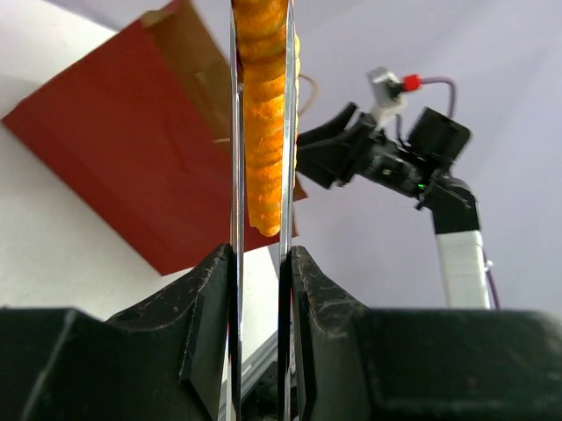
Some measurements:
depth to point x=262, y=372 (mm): 752
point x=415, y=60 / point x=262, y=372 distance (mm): 782
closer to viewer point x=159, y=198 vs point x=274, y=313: point x=159, y=198
